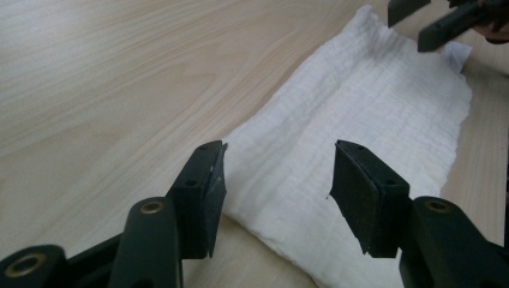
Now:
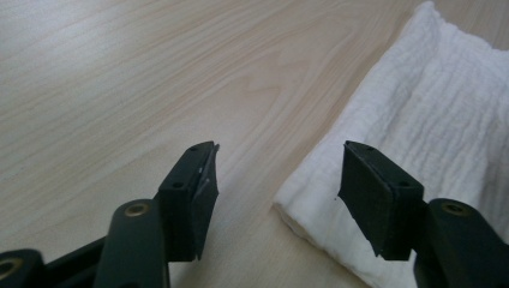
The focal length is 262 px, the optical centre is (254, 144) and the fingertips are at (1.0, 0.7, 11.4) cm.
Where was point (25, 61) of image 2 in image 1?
out of view
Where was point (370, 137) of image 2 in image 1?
[290, 119]
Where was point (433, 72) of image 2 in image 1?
[366, 67]
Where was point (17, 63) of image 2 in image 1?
out of view
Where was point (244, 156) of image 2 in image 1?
[169, 136]
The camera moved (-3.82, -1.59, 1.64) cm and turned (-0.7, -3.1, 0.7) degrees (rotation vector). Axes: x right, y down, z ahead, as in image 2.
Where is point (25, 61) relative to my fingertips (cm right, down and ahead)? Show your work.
In image 1: out of view, so can't triangulate
Depth by eye ~ 15.2 cm
Right of the camera ~ -13.5 cm
Down from the camera ~ -4.8 cm
From the fingertips = (right, down, depth) - fingertips = (-13.5, -4.8, 15.2) - (1.0, 0.7, 11.4) = (-14.5, -5.5, 3.8) cm
Would the fingertips close on that exact spot? no
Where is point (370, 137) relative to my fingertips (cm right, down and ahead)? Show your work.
In image 1: (290, 119)
Lens distortion: small
Without the rotation = (290, 119) rotated by (0.7, 3.1, -0.7) degrees = (304, 115)
Disparity in x = 304 - 370 = -66 px
Pixels from centre = 304 - 254 = 50 px
Depth = (focal length * move right - pixels from centre * move ahead) / disparity = (262 * (-3.82) - 50 * 1.64) / (-66) = (-1000.84 - 82) / (-66) = -1082.84 / (-66) = 16.4 cm
Right of the camera = (x - centre x) * depth / focal length = (370 - 254) * 16.4 / 262 = 7.3 cm
Down from the camera = (y - centre y) * depth / focal length = (137 - 144) * 16.4 / 262 = -0.4 cm
From the fingertips = (right, down, depth) - fingertips = (7.3, -0.4, 16.4) - (1.0, 0.7, 11.4) = (6.3, -1.1, 5.0) cm
Would the fingertips close on that exact spot? no
